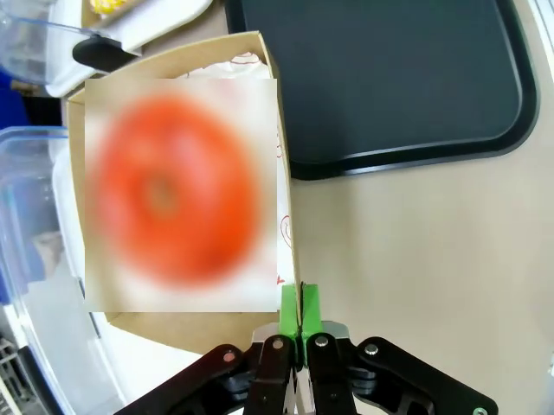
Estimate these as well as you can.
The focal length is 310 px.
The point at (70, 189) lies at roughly 14.5 in from the camera.
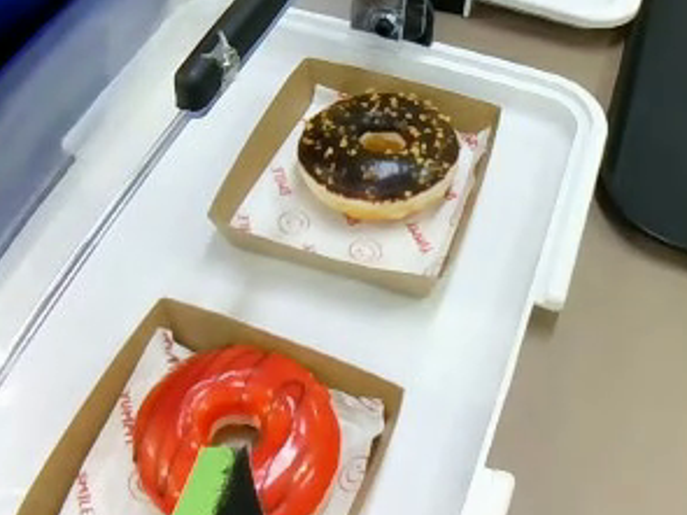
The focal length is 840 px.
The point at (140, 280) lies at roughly 18.1 in from the camera.
